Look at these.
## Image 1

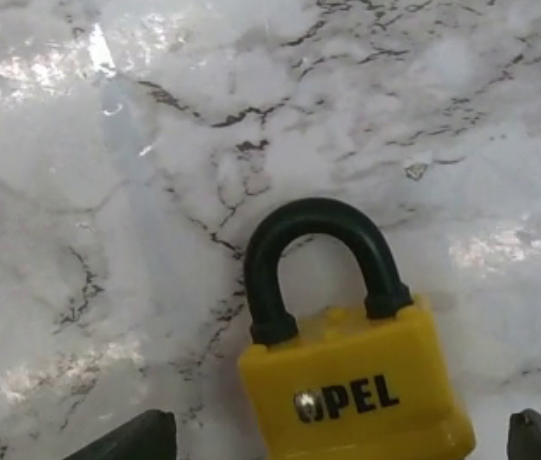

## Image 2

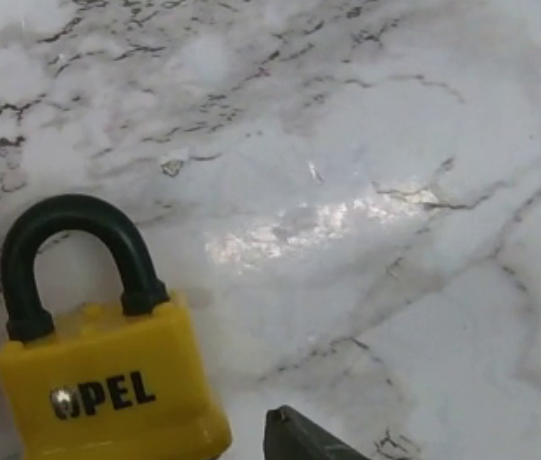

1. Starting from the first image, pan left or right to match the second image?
Right
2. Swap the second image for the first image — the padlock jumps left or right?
Right
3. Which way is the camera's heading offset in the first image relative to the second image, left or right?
Left
